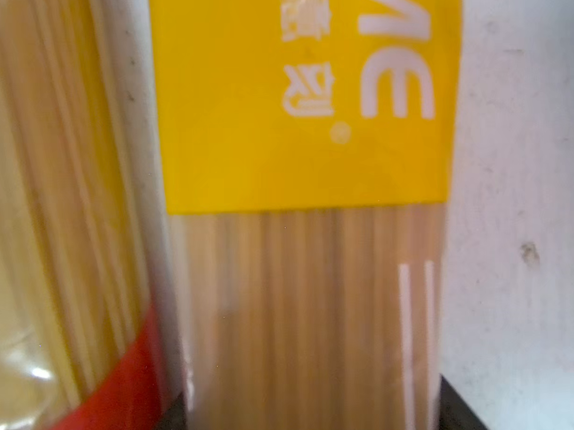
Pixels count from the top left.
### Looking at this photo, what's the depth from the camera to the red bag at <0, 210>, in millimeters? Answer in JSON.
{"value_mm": 74}

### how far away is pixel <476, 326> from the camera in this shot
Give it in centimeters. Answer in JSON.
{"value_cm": 9.7}

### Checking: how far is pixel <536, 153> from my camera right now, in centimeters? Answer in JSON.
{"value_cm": 8.8}

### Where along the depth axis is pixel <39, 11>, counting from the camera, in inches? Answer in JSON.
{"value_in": 3.1}

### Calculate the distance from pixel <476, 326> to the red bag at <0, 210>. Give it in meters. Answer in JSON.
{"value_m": 0.128}

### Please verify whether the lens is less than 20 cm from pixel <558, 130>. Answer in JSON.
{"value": true}

